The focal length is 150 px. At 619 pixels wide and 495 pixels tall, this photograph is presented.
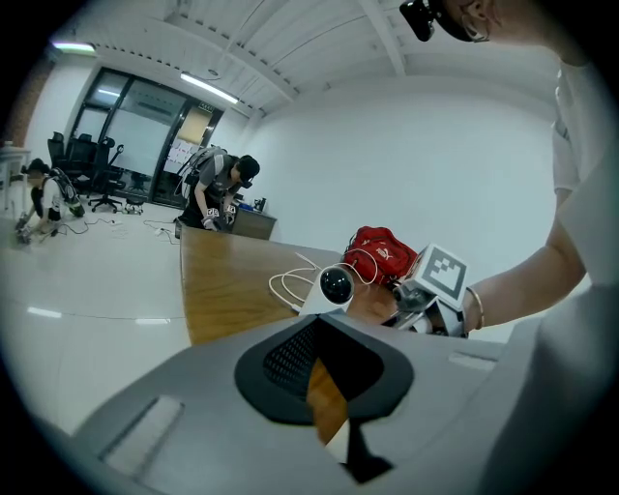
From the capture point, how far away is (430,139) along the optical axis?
0.768 metres

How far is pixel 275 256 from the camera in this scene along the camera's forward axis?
504 millimetres

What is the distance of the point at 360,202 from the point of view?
1104 mm

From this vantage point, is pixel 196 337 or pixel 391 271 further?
pixel 391 271

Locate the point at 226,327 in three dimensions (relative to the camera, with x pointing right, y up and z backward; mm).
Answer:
(-116, -111, -166)

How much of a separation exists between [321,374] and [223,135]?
4.195m

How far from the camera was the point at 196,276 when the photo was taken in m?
0.228

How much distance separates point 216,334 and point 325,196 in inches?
51.90

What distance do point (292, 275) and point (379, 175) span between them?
1.053m

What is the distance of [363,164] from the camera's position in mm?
1113

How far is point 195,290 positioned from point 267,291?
137mm

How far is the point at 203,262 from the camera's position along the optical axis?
27.8 centimetres

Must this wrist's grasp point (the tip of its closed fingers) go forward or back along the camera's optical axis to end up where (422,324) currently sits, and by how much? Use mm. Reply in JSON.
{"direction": "forward", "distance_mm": 22}

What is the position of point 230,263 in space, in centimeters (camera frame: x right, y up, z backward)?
(-20.2, -4.5, -33.1)

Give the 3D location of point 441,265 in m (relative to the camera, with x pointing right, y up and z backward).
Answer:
(0.157, -0.025, -0.143)

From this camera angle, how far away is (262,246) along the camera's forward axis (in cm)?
55.4

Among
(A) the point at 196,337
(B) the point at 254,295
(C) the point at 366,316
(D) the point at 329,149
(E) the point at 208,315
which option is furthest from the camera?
(D) the point at 329,149

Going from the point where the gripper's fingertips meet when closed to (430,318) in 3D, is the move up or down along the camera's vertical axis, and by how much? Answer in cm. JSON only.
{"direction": "down", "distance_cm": 3.2}

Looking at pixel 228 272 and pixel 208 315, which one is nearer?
pixel 208 315

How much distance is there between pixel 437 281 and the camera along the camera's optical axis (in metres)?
0.137

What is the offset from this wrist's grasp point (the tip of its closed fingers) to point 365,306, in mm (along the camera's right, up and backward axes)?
(148, -130, -291)

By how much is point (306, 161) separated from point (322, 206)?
650mm

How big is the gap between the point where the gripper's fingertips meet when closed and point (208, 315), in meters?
0.170

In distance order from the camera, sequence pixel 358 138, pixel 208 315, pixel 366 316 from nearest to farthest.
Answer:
pixel 208 315 < pixel 366 316 < pixel 358 138

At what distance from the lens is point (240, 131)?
2.778 meters

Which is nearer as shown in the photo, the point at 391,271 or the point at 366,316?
the point at 366,316

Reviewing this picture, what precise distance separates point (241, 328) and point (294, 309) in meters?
0.114
